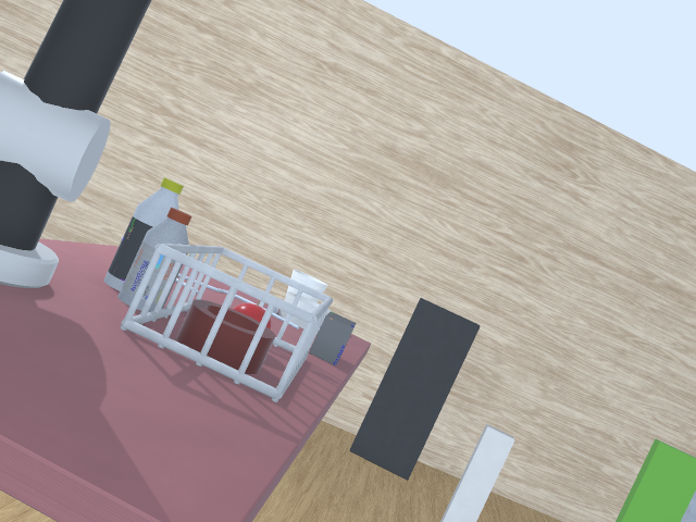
Query: Is distance camera to the box seen at (332,338) smaller than 65 cm? Return JSON.
Result: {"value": false}
Query: What depth does the camera see point (132,223) at (centimetres)? Return JSON.
Result: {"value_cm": 85.1}
Query: How much distance separates the camera from point (40,96) (centimetres)? Return JSON.
Result: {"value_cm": 65.0}
Query: Estimate the true distance between the box seen at (332,338) and point (132,223). Answer in centimetres. Return JSON.
Result: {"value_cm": 36.3}
Query: Is point (271,383) or is point (134,502) the farther one from the camera? Return JSON.
Result: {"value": "point (271,383)"}
